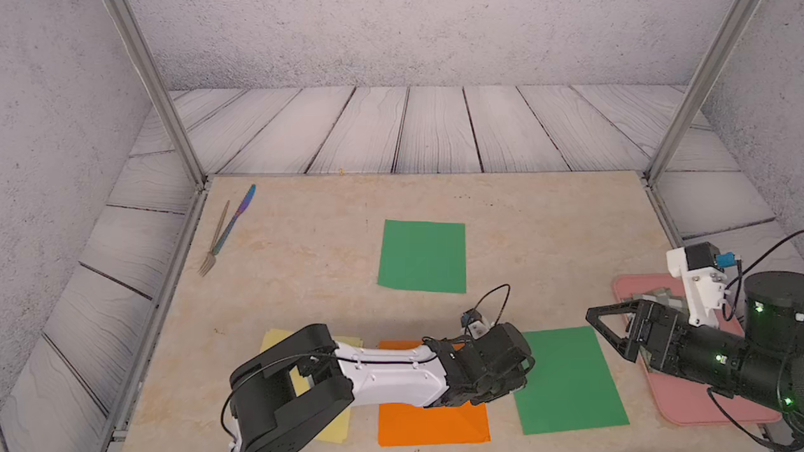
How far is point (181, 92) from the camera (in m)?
1.086
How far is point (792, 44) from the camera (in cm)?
83.0
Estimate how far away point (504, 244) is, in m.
1.095
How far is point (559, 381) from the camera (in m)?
0.888
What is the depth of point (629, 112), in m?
1.134
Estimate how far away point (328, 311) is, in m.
0.991
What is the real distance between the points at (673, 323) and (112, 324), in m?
0.927
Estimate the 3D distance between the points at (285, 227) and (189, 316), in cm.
28.1
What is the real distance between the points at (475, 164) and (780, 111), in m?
0.627
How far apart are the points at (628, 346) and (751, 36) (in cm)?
78.1
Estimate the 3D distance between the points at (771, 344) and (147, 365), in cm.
98.2
